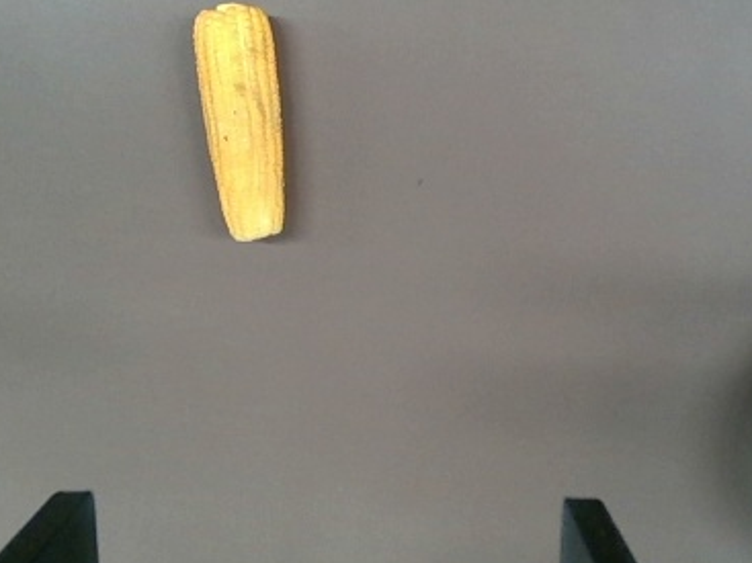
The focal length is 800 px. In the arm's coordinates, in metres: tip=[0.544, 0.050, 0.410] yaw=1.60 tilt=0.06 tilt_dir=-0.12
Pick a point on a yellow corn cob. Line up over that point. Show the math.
Yellow corn cob: pixel (230, 35)
Spot straight below the gripper: (372, 213)
Error right in the image ≈ -0.087 m
Error up in the image ≈ 0.123 m
Image right, in the arm's axes = (cos(yaw), sin(yaw)) = (cos(1.60), sin(1.60)) = (-0.029, 1.000)
Image up, in the arm's axes = (-sin(yaw), cos(yaw)) = (-1.000, -0.029)
Move = error right × image right + error up × image up = -0.087 × (-0.029, 1.000) + 0.123 × (-1.000, -0.029) = (-0.120, -0.091) m
Target = tip + move = (0.544, 0.050) + (-0.120, -0.091) = (0.424, -0.041) m
Length of the move = √((-0.120)² + (-0.091)²) = 0.151 m
Lined up already (within 0.02 m)? 0.151 ≥ 0.02, so no
